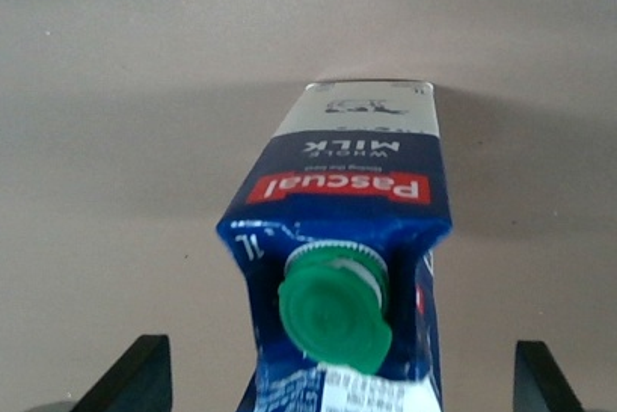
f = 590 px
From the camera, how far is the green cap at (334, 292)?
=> About 156mm
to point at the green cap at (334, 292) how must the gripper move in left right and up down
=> 2mm to the left, then 25mm up
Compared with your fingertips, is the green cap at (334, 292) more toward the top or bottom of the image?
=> Top
